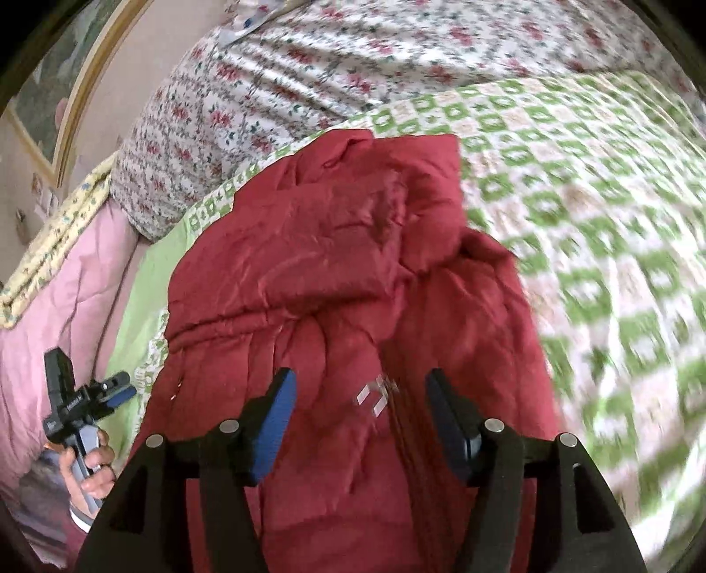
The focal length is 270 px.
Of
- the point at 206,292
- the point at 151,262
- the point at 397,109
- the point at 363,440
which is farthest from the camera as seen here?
the point at 151,262

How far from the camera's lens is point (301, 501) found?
149 mm

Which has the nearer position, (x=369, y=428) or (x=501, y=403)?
(x=501, y=403)

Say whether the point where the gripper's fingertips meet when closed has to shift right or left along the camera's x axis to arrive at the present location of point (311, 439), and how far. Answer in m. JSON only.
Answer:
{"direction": "left", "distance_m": 0.035}

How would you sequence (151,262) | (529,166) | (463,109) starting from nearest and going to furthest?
(529,166)
(463,109)
(151,262)

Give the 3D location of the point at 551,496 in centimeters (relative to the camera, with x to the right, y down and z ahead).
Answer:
(5.6, 5.6, 4.7)

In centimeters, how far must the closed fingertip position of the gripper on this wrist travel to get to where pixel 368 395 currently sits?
5.0

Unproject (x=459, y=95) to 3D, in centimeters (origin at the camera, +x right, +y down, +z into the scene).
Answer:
(16.5, -33.5, 32.3)

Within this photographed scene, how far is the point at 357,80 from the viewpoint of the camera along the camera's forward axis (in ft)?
1.195

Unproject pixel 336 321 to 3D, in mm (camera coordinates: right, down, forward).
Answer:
(-17, 16, 223)

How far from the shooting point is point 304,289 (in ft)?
0.748

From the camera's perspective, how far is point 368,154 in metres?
0.258

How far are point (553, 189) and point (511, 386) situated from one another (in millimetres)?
210

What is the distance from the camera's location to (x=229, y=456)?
0.061 metres

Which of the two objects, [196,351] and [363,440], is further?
[196,351]

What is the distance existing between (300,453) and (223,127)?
575 millimetres

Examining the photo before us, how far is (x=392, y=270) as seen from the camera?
0.205m

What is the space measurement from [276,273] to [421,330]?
141mm

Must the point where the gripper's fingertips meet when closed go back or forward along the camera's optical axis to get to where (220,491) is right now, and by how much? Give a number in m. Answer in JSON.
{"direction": "back", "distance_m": 0.081}

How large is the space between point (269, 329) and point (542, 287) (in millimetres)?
250

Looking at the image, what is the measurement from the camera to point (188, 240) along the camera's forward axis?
61.0cm

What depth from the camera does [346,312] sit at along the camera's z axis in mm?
218

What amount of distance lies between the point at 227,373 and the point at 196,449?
8.86 inches

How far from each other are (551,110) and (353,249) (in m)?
0.374

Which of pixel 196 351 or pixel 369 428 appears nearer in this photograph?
pixel 369 428

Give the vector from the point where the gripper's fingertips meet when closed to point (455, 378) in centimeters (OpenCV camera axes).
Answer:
(5.2, 0.6, 0.8)

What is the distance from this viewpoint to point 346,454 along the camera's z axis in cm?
15.0
